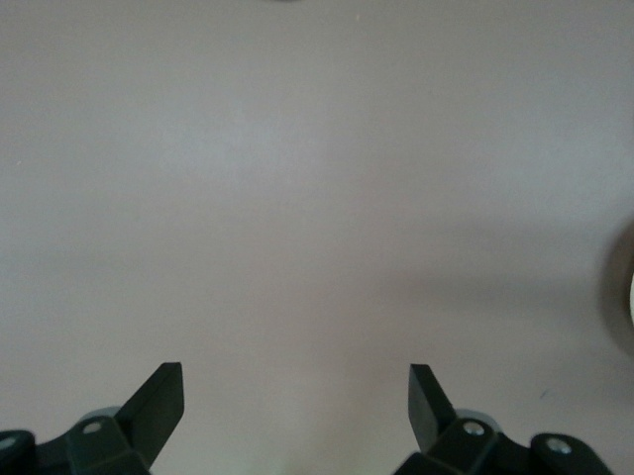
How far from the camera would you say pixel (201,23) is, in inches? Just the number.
23.8

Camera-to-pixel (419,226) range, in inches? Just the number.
24.4

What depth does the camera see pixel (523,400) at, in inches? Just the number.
25.5

